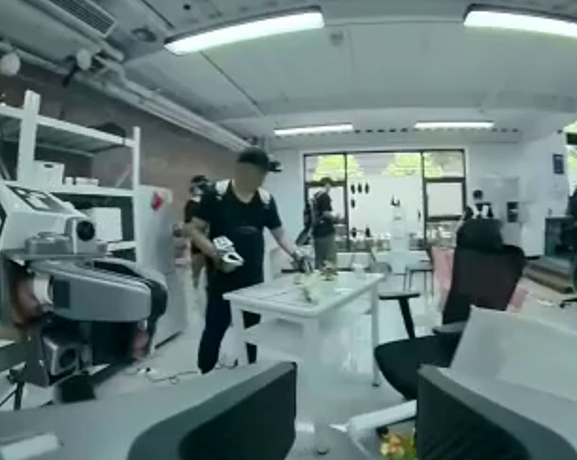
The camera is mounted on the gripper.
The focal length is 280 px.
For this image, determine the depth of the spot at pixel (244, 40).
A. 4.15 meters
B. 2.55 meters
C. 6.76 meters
B. 2.55 meters
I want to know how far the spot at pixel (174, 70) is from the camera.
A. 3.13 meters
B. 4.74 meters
A. 3.13 meters
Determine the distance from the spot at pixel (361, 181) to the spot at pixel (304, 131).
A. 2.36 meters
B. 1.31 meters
B. 1.31 meters
